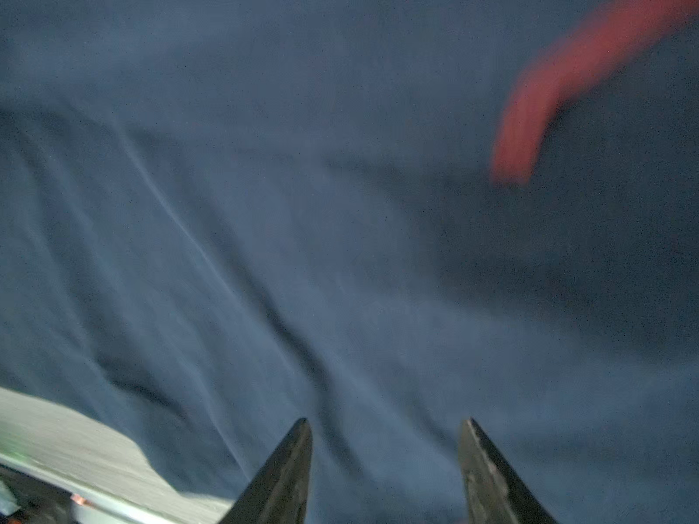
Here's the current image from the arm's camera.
How far are the tips of the gripper jaws from the navy cloth at pixel x=261, y=253 (millimeters)? A rough figure will do. Answer: around 128 millimetres
